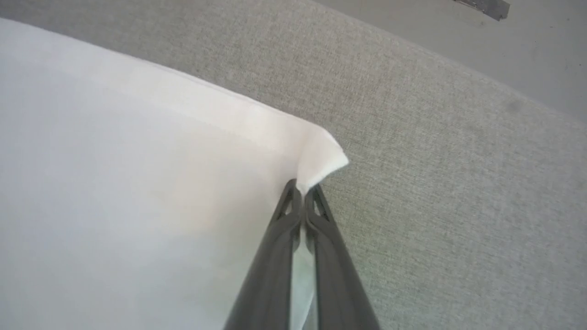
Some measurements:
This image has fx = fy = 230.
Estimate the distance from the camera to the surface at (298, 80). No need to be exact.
5 inches.

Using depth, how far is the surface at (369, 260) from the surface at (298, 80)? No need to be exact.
Roughly 4 inches.

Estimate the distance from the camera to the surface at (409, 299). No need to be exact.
Depth: 4 inches.

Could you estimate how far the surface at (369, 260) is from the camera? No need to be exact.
Its depth is about 4 inches.

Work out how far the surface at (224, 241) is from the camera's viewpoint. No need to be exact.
4 inches from the camera.

